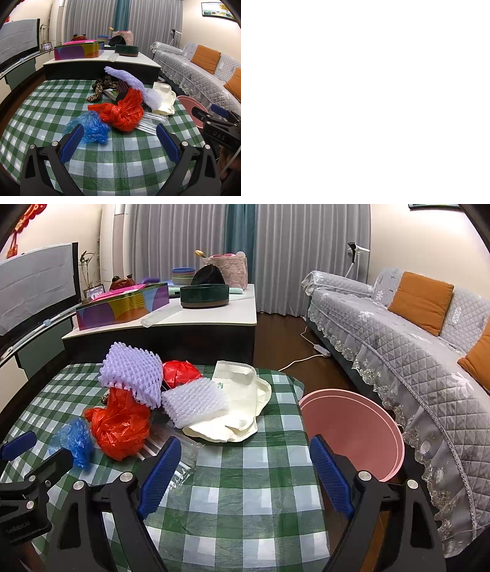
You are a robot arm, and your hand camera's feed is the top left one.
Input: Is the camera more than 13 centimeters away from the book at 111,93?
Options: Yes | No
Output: Yes
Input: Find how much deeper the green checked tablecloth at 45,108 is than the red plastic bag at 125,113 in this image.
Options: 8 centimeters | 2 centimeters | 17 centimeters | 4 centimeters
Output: 4 centimeters
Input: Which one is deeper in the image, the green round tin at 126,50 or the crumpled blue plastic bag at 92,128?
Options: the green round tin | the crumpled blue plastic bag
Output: the green round tin
